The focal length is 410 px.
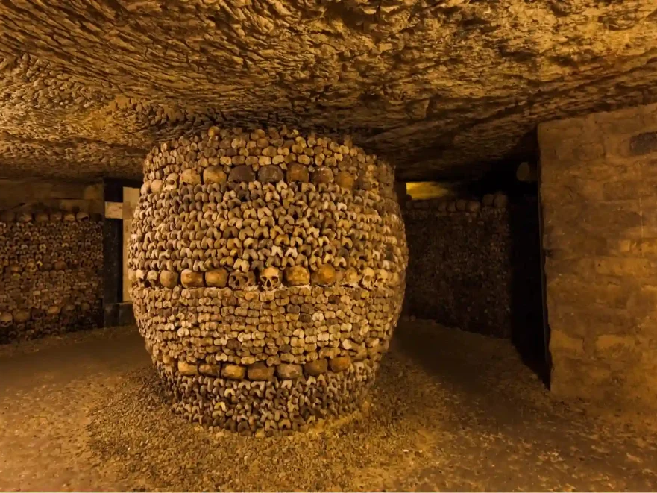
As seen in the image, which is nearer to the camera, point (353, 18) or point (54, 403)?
point (353, 18)

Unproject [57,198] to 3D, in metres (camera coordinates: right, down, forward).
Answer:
(-3.55, -0.63, 5.27)

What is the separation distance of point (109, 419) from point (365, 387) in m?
1.66

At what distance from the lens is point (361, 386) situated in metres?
2.71

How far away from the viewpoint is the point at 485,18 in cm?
159

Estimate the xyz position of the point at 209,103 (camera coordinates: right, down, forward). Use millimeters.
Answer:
(-650, -783, 2234)

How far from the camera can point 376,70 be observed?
6.40 ft

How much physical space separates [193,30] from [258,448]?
2.04m

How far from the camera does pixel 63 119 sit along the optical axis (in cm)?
258

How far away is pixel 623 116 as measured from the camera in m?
2.68

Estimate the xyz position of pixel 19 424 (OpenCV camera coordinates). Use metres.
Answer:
(-1.95, 1.12, 2.52)

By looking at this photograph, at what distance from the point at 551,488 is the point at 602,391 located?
113cm

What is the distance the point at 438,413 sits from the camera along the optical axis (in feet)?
8.79

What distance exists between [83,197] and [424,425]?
516cm

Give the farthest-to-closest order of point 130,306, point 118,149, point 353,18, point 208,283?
point 130,306 → point 118,149 → point 208,283 → point 353,18

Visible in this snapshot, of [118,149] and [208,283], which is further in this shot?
[118,149]

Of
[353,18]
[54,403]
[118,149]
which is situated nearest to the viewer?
[353,18]

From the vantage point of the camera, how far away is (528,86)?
226cm

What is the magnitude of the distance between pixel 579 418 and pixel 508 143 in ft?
6.58

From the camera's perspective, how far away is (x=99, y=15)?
142cm

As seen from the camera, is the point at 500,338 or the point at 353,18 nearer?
the point at 353,18

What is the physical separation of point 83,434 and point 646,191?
12.2ft

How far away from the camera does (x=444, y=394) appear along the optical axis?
117 inches
